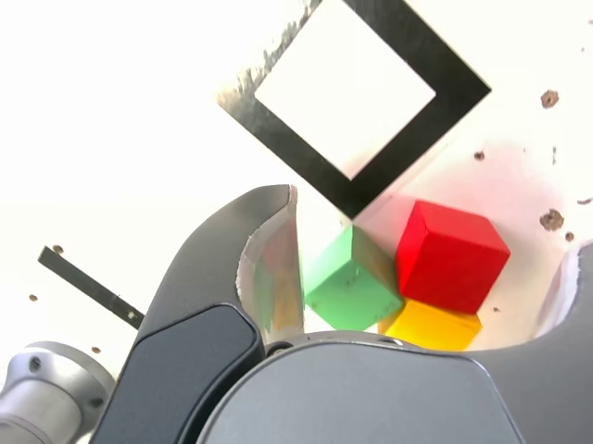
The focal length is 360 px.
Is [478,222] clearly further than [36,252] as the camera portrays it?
No

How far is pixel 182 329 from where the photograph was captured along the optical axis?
7.1 cm

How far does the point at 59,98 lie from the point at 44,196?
2.89 inches

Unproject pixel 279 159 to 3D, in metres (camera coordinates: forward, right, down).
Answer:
(0.207, -0.008, -0.036)

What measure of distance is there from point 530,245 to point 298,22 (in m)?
0.174

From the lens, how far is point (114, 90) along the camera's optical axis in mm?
206

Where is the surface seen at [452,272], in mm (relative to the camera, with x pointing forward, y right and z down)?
(175, 77, 24)

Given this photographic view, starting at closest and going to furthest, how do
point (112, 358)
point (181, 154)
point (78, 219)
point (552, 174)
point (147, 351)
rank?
point (147, 351)
point (552, 174)
point (181, 154)
point (78, 219)
point (112, 358)

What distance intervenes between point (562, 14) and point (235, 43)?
0.489 feet

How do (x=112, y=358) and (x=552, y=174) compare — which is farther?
(x=112, y=358)

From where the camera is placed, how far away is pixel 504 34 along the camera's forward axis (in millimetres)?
162

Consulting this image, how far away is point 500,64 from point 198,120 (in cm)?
15.6

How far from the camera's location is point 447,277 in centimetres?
17.7

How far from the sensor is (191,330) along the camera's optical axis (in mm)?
70

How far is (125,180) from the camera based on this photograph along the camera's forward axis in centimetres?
23.1

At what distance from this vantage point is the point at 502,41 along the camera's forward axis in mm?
164

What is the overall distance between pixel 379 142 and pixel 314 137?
0.035 meters

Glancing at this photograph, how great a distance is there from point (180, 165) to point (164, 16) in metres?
0.079

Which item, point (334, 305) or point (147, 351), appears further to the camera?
point (334, 305)

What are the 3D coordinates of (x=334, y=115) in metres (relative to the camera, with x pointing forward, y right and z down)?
(0.191, 0.021, -0.057)

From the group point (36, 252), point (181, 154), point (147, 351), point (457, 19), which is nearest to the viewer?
point (147, 351)

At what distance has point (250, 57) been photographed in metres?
0.185

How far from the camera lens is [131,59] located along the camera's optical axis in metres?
0.196
